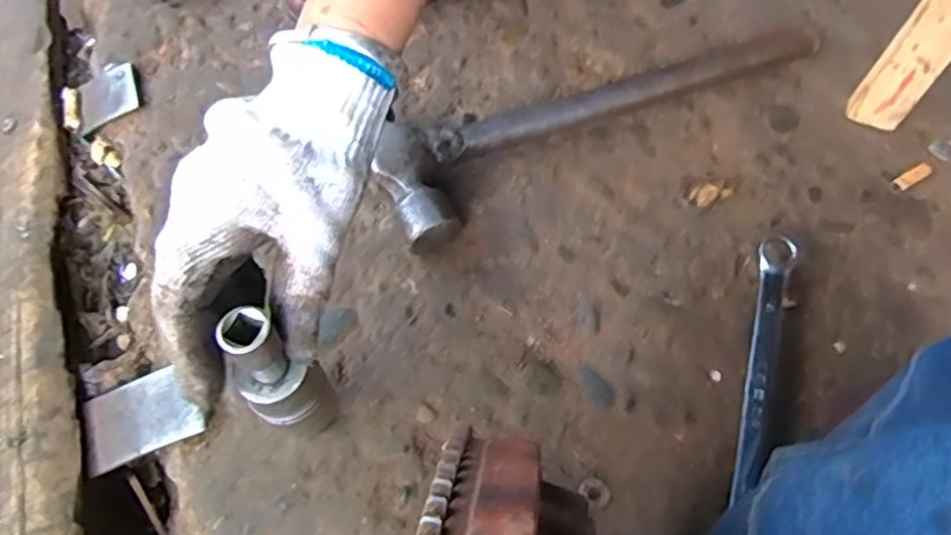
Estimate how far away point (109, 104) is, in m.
0.53
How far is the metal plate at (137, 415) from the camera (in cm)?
40.7
